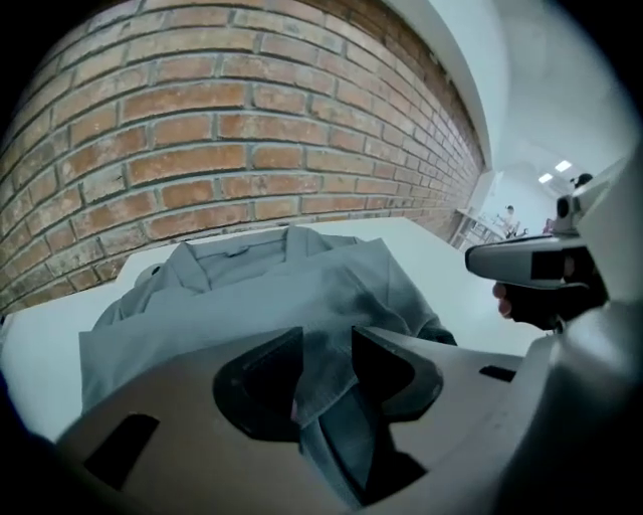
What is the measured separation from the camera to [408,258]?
0.993ft

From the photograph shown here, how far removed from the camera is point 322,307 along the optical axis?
0.522 feet

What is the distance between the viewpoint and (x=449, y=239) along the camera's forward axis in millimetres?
1856

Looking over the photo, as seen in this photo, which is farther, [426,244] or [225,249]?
[426,244]

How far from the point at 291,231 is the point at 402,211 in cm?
61.7

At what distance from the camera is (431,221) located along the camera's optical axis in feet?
3.28

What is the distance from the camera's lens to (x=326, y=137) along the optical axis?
0.30m

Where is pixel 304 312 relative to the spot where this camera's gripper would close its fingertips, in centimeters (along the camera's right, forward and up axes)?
(-2.8, 4.1, -0.6)

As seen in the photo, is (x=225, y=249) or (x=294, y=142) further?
(x=294, y=142)

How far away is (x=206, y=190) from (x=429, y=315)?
0.42m

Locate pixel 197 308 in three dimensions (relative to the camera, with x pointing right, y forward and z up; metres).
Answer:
(-0.131, 0.125, -0.054)

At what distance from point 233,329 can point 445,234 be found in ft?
7.05

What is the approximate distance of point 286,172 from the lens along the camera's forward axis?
310 mm

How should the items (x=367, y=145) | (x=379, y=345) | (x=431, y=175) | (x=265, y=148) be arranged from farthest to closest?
(x=431, y=175) > (x=367, y=145) > (x=265, y=148) > (x=379, y=345)

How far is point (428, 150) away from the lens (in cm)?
51.9

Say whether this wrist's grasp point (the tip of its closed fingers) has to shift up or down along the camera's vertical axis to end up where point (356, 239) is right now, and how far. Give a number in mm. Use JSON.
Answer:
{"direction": "up", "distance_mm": 85}

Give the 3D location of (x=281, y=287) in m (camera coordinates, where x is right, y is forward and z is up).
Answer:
(-0.049, 0.168, -0.036)

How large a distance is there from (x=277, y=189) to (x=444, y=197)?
119.0 cm

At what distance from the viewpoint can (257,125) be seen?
22.1cm

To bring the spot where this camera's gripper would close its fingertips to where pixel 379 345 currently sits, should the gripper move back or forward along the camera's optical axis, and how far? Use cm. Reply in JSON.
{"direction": "back", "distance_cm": 4.0}

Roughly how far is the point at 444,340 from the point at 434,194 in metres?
0.97

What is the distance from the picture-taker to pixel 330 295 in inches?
6.73

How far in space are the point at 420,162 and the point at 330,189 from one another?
0.48 metres

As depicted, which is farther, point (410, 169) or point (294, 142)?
point (410, 169)

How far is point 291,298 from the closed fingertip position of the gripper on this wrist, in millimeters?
66

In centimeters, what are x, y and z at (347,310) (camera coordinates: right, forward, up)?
(2.5, 16.3, -6.1)

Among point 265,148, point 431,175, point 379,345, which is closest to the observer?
point 379,345
